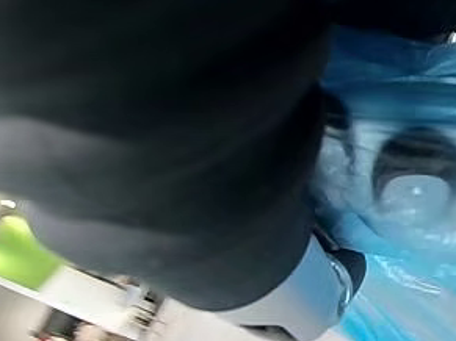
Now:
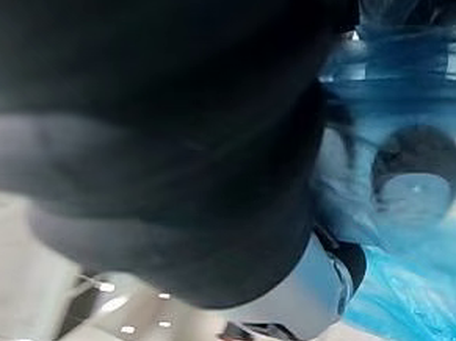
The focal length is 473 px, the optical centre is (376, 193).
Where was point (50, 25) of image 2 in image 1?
on the gripper
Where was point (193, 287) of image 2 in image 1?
on the gripper
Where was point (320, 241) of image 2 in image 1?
on the gripper
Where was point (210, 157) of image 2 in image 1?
on the gripper
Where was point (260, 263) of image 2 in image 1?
on the gripper
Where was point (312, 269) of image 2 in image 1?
on the gripper
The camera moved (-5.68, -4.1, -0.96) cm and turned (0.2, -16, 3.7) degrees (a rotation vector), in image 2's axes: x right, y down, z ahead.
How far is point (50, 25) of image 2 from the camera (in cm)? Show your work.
Match in image 1: it moves with the camera, so can't triangulate
Estimated depth ≈ 3.7 cm
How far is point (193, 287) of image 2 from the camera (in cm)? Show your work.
Match in image 1: it moves with the camera, so can't triangulate
Estimated depth ≈ 7.0 cm
